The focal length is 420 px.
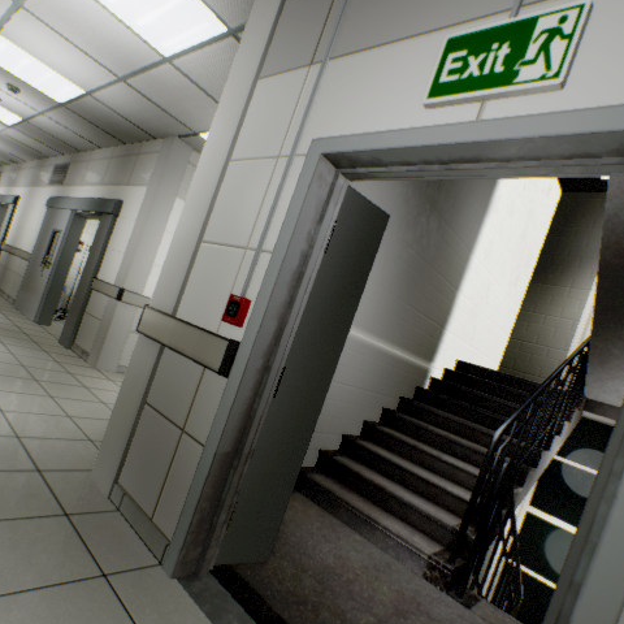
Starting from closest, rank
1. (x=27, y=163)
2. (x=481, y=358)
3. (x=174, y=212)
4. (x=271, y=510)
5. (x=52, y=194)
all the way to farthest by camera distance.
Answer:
1. (x=271, y=510)
2. (x=174, y=212)
3. (x=481, y=358)
4. (x=52, y=194)
5. (x=27, y=163)

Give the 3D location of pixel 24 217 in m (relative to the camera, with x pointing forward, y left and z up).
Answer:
(9.53, 6.72, 2.16)

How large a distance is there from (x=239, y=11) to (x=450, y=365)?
455 centimetres

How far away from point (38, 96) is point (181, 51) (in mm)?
3547

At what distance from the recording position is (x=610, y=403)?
4715mm

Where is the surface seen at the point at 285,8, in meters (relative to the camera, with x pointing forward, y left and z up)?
(2.56, 0.17, 1.74)

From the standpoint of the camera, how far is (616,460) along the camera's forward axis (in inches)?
44.5

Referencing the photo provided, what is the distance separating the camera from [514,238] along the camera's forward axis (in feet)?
20.9

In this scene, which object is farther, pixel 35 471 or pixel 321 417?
pixel 321 417

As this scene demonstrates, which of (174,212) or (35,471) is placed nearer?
(35,471)

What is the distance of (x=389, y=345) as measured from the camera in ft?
14.5

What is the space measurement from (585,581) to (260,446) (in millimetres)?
1447

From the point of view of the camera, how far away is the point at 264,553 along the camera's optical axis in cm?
222

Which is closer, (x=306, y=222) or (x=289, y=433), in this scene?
(x=306, y=222)

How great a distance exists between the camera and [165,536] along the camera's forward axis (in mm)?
1950

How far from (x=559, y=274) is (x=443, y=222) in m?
3.51

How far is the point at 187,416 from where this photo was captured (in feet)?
6.88

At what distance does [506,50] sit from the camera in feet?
5.07

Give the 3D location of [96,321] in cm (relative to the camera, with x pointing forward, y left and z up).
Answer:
(577, 308, -16)

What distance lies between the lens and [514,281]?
6.79 metres

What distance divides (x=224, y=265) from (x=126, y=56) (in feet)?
10.4

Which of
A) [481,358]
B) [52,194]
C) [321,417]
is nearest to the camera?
[321,417]

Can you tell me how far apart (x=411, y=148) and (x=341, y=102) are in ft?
1.80
